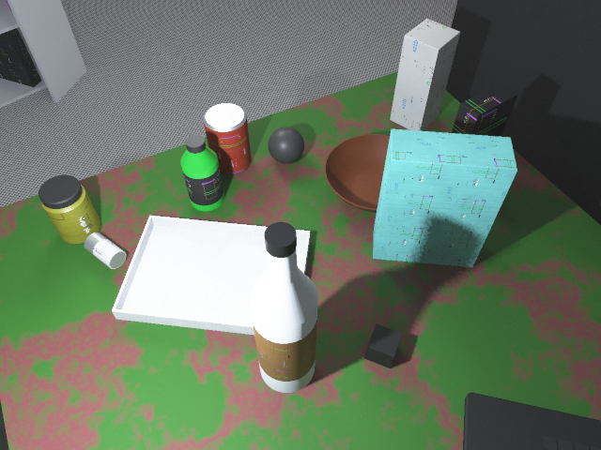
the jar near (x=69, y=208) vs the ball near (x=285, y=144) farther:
The ball.
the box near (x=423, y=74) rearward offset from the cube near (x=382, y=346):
223 millimetres.
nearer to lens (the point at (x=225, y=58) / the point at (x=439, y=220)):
The point at (x=439, y=220).
